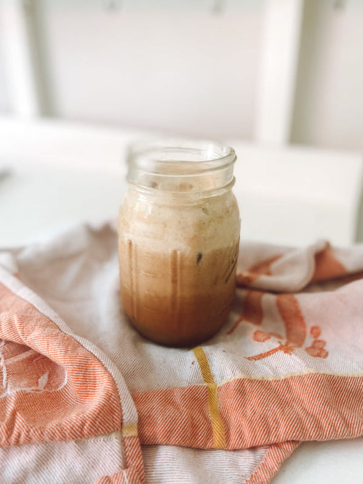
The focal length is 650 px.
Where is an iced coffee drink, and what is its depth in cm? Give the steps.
Location: (179, 242)
Edges: (175, 345), (181, 145)
Apparent size = sqrt((181 - 175)**2 + (345 - 145)**2) = 200 px
Actual size ~ 12.5 cm
Depth = focal length * actual size / apparent size = 650 * 12.5 / 200 = 40.6 cm
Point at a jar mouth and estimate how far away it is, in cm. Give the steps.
Location: (179, 156)
Edges: (127, 156), (235, 157)
Apparent size = sqrt((235 - 127)**2 + (157 - 156)**2) = 108 px
Actual size ~ 7.3 cm
Depth = focal length * actual size / apparent size = 650 * 7.3 / 108 = 43.9 cm
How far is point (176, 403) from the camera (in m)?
0.37
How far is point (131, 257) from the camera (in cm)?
41.2
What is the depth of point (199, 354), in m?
0.40
